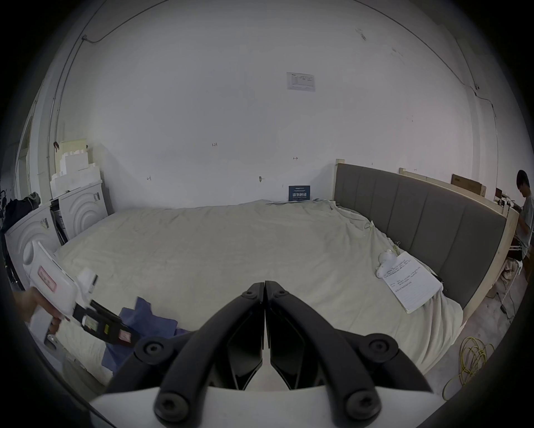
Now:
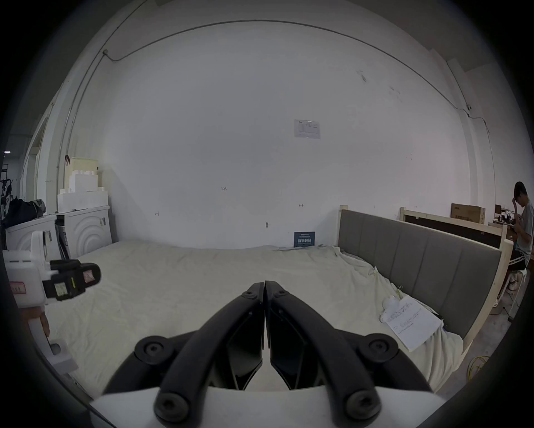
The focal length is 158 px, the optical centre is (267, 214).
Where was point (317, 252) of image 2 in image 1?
[312, 206]
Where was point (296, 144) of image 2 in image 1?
[289, 96]
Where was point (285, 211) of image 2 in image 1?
[279, 165]
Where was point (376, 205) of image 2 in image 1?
[374, 162]
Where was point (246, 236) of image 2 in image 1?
[240, 191]
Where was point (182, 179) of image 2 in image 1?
[172, 140]
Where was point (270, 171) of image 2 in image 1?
[262, 124]
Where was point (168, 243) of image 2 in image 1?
[163, 206]
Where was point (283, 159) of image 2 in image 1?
[275, 111]
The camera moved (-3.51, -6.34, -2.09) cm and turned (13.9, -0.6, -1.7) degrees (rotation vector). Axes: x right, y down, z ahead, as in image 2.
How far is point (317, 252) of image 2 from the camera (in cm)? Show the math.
In image 1: (312, 206)
Lens distortion: small
Corrected for the turn = (312, 206) rotated by (-13.9, 0.6, 1.7) degrees = (314, 246)
Disparity in y = 246 - 252 = -6 px, too small to triangulate
Estimated depth ≈ 107.7 cm
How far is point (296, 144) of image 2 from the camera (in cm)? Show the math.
In image 1: (289, 96)
Lens distortion: too large to triangulate
Estimated depth ≈ 119.4 cm
